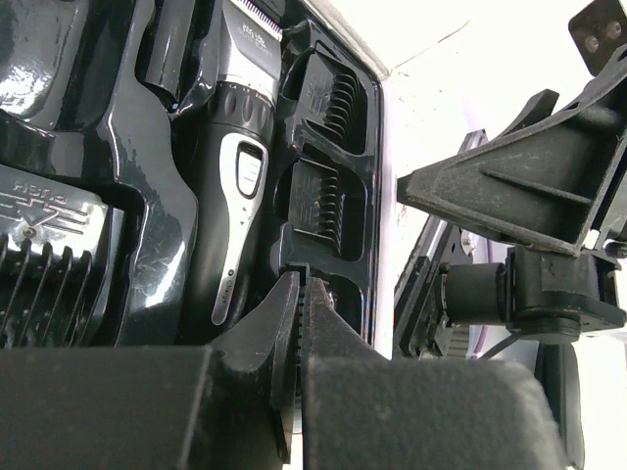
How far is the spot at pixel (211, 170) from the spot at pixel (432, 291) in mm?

That's roughly 295mm.

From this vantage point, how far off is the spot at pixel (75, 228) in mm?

That's 111mm.

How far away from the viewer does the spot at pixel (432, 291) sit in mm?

It's about 386mm away.

